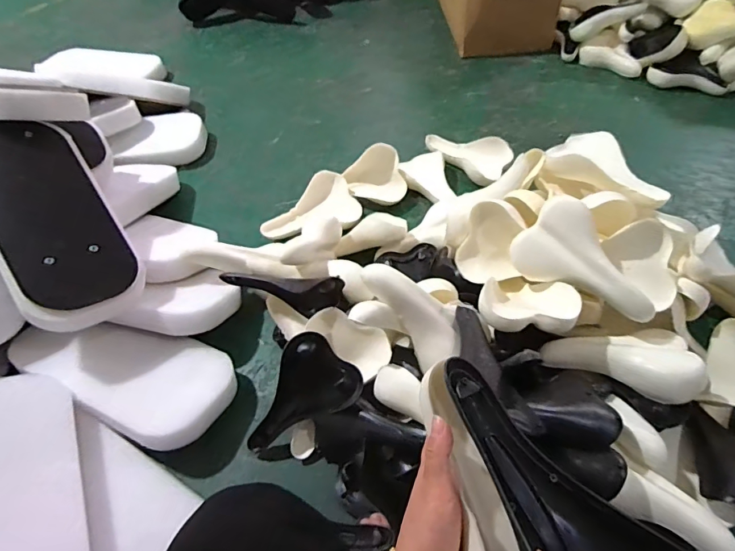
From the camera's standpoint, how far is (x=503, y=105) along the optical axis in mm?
1466

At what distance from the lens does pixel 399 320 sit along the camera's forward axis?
72.3 centimetres

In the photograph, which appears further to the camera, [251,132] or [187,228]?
[251,132]

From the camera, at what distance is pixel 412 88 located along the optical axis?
1557 mm

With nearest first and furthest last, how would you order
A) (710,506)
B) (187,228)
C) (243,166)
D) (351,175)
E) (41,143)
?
1. (710,506)
2. (41,143)
3. (187,228)
4. (351,175)
5. (243,166)

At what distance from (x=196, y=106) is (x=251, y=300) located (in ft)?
2.84

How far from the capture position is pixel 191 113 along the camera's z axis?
1480mm

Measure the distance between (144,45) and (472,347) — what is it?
194.2 centimetres

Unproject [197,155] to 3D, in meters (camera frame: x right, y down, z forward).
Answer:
(-0.494, -0.352, 1.363)

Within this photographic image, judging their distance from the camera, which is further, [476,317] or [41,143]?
[41,143]

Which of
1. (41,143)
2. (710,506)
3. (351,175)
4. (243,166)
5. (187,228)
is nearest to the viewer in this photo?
(710,506)

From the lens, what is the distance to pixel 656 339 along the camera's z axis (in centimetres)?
74.2

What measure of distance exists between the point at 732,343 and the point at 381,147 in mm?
883

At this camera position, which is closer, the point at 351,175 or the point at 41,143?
the point at 41,143

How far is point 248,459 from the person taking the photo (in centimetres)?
84.9

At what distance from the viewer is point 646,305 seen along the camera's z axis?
2.289 feet

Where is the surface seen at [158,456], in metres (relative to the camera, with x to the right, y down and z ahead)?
(-0.366, 0.322, 0.828)

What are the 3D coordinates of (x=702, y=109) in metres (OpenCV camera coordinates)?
(1.121, -0.555, 1.379)

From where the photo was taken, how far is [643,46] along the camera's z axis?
59.07 inches

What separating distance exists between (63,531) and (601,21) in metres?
1.98

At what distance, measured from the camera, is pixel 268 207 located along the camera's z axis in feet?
4.05

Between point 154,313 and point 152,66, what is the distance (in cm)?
115.2

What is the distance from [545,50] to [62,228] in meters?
1.66
